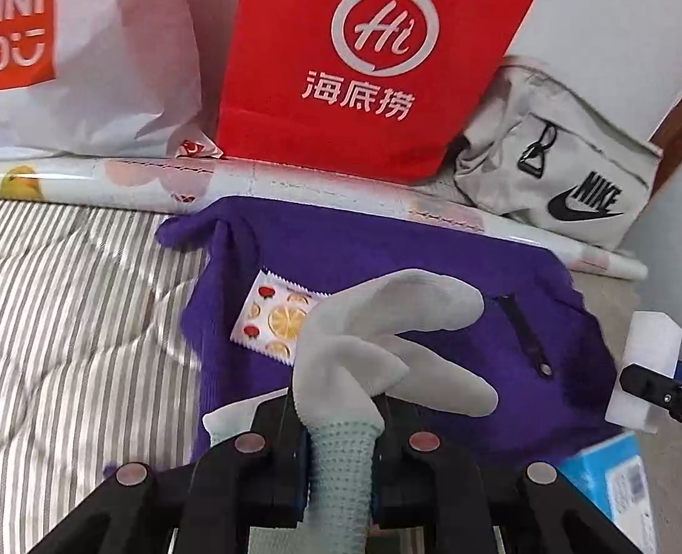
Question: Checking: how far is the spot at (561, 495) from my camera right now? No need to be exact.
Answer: 6 cm

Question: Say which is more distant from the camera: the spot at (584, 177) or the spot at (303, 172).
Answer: the spot at (584, 177)

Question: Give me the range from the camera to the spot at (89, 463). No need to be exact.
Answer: 16 cm

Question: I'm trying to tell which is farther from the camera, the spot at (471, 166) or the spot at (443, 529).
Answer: the spot at (471, 166)

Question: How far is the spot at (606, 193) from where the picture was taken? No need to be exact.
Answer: 38 cm

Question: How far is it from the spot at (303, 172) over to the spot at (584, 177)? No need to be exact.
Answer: 31 cm

